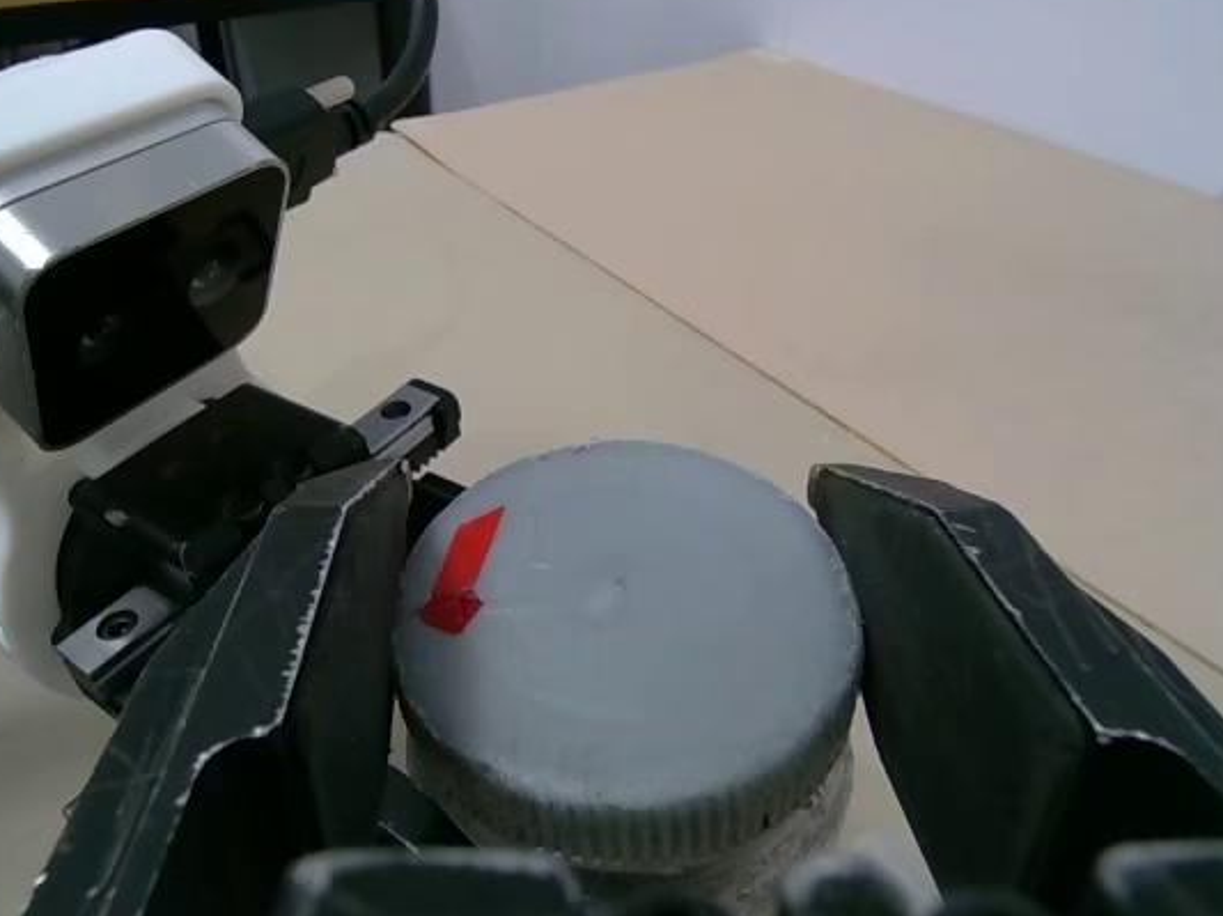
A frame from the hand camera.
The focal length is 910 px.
**Let's figure out how wide the grey lid is.**
4.4 cm

